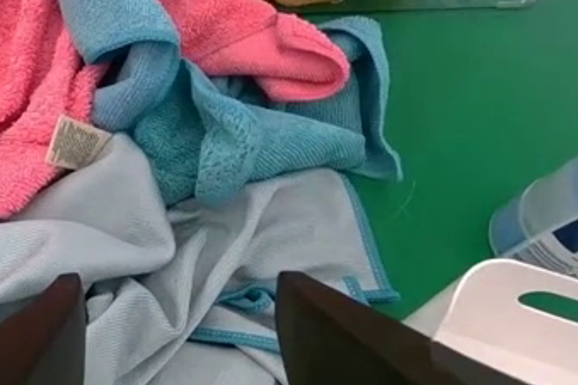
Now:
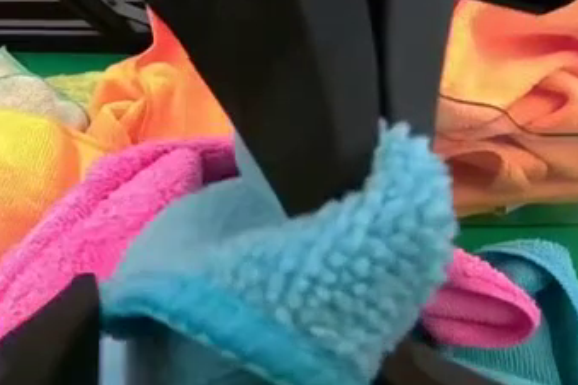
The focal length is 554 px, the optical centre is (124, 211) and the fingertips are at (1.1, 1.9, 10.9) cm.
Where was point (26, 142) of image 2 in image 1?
out of view
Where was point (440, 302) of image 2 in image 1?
[277, 63]
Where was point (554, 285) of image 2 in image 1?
[366, 54]
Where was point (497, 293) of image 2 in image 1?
[318, 49]
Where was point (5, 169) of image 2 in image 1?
out of view
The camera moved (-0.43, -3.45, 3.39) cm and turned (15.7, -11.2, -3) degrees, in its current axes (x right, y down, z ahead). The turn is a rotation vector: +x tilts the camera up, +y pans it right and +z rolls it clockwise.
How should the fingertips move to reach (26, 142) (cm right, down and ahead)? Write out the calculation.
Match in image 1: out of view, so can't triangulate
Depth by eye ≈ 30.4 cm
Right of the camera = (x − centre x) × depth / focal length = (26 − 124) × 30.4 / 554 = -5.4 cm
Down from the camera = (y − centre y) × depth / focal length = (142 − 211) × 30.4 / 554 = -3.8 cm
Offset = (right, down, depth) − fingertips = (-5.4, -3.8, 30.4) − (1.1, 1.9, 10.9) = (-6.5, -5.7, 19.5) cm
Between the fingers? no
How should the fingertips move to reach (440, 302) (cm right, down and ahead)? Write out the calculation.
Match in image 1: (277, 63)
Lens distortion: small
Corrected for the turn = (277, 63) rotated by (-15.7, 11.2, 3) degrees = (399, 225)
Disparity in y = 225 − 302 = -77 px
Pixels from centre = 225 − 211 = 14 px
Depth = (focal length × move down − pixels from centre × move ahead) / disparity = (554 × (-3.45) − 14 × 3.39) / (-77) = (-1911.3 − 47.46) / (-77) = -1958.76 / (-77) = 25.4 cm
Right of the camera ≈ 14.6 cm
Down from the camera ≈ 4.2 cm
Offset = (right, down, depth) − fingertips = (14.6, 4.2, 25.4) − (1.1, 1.9, 10.9) = (13.5, 2.3, 14.5) cm
Between the fingers? no
